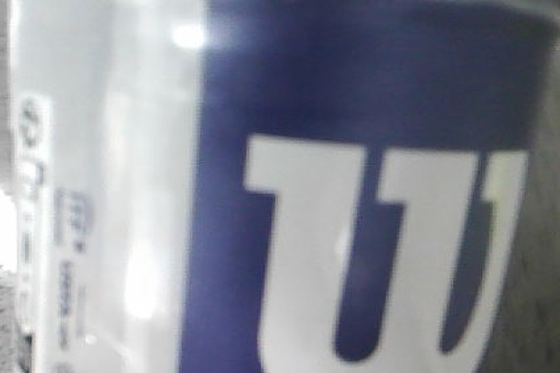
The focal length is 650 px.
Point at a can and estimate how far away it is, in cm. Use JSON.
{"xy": [273, 133], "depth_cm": 6.2}
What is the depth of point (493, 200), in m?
0.070
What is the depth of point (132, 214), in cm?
6.7
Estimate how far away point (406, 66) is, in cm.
6.0
